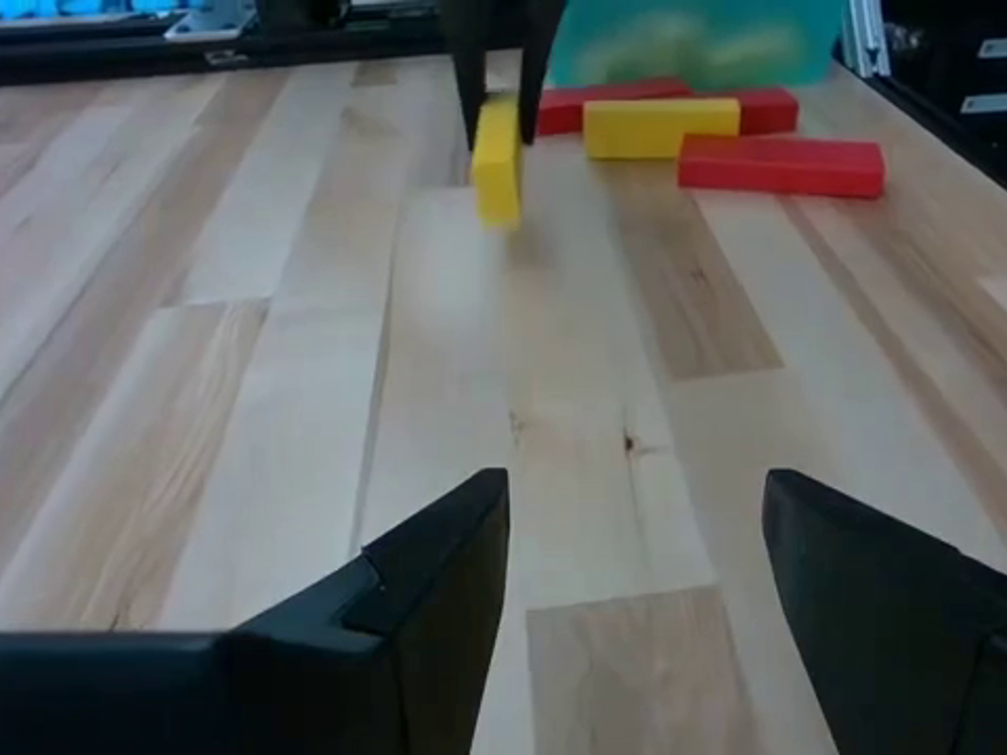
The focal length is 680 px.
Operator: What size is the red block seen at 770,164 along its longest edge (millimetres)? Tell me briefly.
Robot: Roughly 88 mm at its longest.
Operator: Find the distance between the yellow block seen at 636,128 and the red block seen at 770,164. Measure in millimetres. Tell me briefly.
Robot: It's about 69 mm.
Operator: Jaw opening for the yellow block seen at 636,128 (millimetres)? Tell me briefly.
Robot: 27 mm or so.
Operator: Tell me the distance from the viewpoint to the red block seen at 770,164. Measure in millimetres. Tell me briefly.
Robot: About 302 mm from the camera.
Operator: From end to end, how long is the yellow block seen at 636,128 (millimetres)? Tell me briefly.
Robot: About 74 mm.
